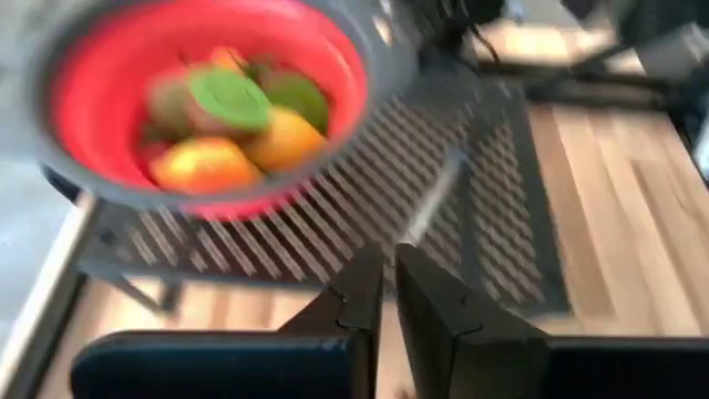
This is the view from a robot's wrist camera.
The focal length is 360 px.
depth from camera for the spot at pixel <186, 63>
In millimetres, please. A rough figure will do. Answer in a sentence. I'd say 265 mm.
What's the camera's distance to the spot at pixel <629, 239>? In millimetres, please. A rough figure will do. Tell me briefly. Approximately 420 mm.
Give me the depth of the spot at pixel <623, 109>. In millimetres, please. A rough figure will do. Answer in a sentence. It's roughly 527 mm from the lens.
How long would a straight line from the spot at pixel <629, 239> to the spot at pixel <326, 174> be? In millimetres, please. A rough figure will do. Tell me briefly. Just about 384 mm.
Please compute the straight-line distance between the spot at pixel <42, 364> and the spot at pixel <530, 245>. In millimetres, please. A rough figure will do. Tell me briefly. Close to 408 mm.
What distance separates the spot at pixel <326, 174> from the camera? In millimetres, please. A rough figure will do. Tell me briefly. Depth: 267 mm.
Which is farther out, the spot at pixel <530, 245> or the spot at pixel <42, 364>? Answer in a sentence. The spot at pixel <42, 364> sits farther back.
